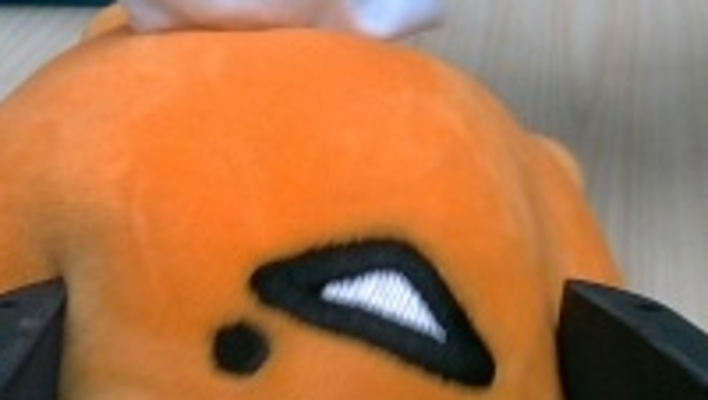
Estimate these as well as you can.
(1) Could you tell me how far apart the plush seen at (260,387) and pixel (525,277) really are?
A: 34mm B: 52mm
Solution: A
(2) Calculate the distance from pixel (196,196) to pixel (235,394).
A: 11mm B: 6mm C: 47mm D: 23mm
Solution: D
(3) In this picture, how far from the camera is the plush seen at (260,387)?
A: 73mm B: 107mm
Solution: A
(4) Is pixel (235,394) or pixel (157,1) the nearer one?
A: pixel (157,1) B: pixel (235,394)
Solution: B
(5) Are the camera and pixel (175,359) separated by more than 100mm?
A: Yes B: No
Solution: B
